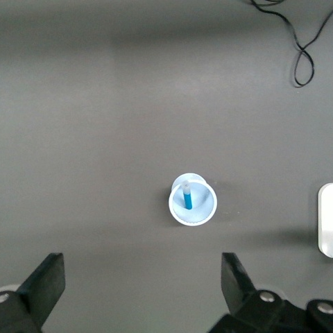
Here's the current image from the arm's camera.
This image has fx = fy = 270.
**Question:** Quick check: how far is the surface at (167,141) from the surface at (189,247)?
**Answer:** 9.7 inches

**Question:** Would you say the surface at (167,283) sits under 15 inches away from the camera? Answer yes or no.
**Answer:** no

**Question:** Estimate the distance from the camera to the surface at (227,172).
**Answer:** 23.6 inches

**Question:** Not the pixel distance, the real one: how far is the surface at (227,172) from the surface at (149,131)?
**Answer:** 7.7 inches

